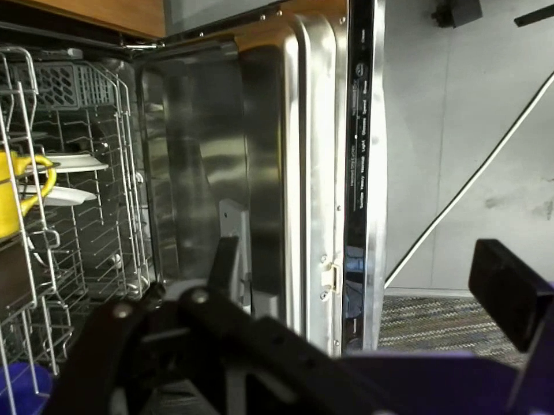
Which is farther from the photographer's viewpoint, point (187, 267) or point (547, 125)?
point (547, 125)

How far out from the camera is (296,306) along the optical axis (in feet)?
1.56

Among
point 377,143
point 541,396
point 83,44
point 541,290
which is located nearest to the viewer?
point 541,396

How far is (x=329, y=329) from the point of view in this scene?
483 mm

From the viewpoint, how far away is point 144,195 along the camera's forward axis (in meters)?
0.93

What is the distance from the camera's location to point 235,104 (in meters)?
0.58

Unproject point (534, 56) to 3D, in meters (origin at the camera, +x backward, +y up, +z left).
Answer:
(-1.044, 0.375, -0.638)

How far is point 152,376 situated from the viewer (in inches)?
4.35

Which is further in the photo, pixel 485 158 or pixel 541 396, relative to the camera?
pixel 485 158

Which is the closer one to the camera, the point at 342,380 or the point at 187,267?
the point at 342,380

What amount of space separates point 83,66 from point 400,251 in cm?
92.9

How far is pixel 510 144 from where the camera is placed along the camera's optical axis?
44.09 inches

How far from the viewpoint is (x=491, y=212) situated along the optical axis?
1.18 metres

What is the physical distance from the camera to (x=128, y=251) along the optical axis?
3.169 feet

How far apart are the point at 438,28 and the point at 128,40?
735 millimetres

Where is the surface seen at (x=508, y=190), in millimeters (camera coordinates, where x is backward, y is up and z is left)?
(-1158, 47, -636)

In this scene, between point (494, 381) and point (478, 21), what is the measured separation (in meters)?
1.16

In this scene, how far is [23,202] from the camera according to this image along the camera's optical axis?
0.52 metres

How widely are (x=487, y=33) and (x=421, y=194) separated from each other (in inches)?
17.05

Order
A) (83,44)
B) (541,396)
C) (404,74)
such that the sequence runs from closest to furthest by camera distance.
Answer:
(541,396)
(83,44)
(404,74)

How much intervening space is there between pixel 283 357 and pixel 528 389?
4.4cm

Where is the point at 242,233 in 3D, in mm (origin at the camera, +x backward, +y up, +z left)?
(-561, -34, 46)

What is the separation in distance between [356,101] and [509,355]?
4.116ft
